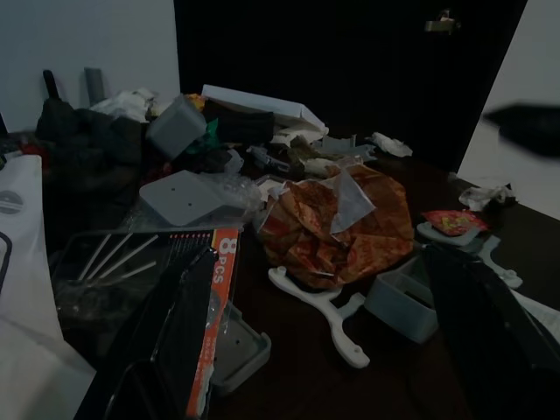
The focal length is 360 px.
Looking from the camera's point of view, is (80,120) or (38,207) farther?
(80,120)

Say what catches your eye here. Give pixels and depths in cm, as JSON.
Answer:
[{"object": "white plastic bracket", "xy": [324, 311], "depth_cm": 28.8}]

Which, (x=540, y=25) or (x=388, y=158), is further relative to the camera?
(x=540, y=25)

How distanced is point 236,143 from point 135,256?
294 mm

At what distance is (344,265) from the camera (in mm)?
300

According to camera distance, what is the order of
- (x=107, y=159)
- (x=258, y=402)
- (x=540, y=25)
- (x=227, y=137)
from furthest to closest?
(x=540, y=25), (x=227, y=137), (x=107, y=159), (x=258, y=402)

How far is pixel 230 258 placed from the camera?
0.228 m

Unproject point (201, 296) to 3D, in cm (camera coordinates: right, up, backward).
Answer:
(-2.3, -2.4, -9.6)

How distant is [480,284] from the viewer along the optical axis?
0.079m

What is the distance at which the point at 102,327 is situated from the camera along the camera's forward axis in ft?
0.751

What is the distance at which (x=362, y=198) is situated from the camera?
27.9 centimetres

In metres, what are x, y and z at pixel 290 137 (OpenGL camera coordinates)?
(0.007, 0.104, -0.535)

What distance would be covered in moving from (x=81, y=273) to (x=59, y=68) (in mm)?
577

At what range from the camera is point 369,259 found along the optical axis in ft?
0.987

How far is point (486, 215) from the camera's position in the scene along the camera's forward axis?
445 mm

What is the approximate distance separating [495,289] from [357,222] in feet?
0.731

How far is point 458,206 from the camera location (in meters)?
0.453

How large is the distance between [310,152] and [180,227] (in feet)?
0.878
